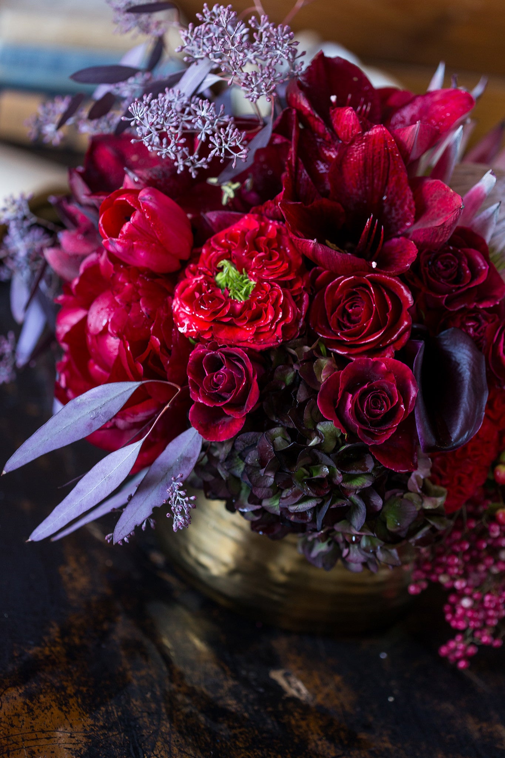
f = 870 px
What distance separates the gold vase from the camera?
[A] 96.1 centimetres
[B] 32.9 centimetres
[C] 67.2 centimetres
[D] 47.1 centimetres
[D]
